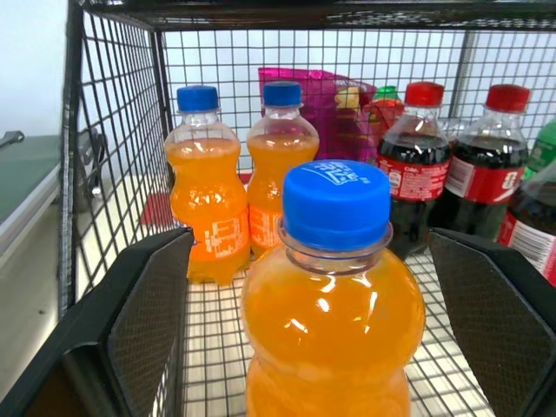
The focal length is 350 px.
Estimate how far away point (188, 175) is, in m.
0.26
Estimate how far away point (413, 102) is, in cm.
27.8
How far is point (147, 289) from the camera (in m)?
0.07
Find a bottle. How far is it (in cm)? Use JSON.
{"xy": [333, 306], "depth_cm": 9.5}
